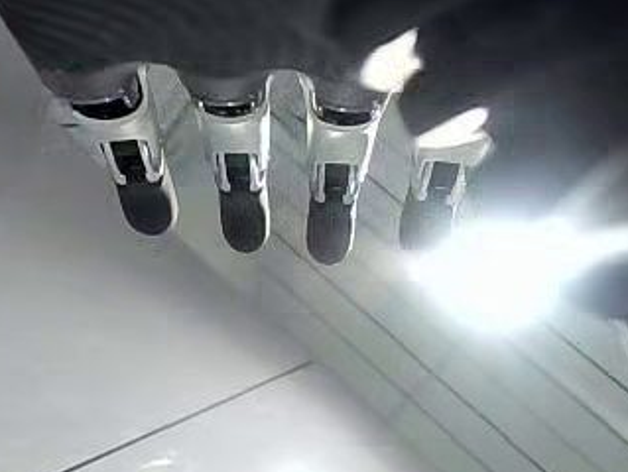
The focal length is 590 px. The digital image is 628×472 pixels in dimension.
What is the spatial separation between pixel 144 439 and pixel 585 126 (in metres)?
0.994

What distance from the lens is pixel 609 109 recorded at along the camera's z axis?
0.057 meters

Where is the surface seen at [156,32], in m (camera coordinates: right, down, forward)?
(-0.022, -0.028, 0.088)

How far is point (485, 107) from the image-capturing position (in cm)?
6.4

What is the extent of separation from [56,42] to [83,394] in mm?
945

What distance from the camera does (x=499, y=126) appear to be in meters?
0.065

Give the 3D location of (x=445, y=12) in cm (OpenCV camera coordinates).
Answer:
(1.2, -2.1, 5.9)

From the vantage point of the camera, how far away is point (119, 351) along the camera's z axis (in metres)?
1.127

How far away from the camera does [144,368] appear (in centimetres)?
113.4

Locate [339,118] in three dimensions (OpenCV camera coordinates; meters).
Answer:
(0.006, -0.025, 0.135)

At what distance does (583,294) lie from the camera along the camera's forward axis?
7.2cm

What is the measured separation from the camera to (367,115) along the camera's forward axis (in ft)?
0.431

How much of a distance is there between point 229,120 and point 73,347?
100.5 centimetres

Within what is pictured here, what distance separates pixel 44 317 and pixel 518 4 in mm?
1120

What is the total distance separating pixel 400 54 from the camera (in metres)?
0.065

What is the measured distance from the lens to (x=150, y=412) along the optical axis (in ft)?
3.365
